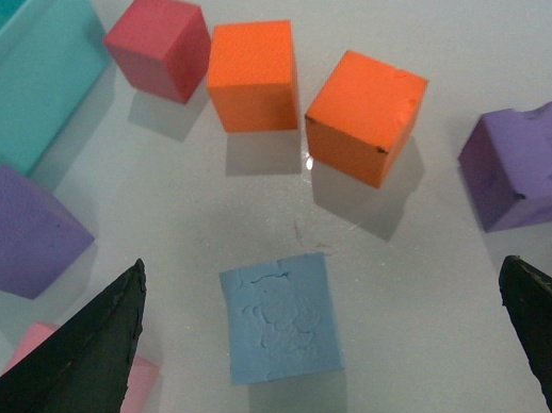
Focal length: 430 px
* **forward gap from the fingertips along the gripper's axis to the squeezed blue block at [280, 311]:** 8.4 cm
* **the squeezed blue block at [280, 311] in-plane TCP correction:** left by 0.3 cm, down by 10.7 cm
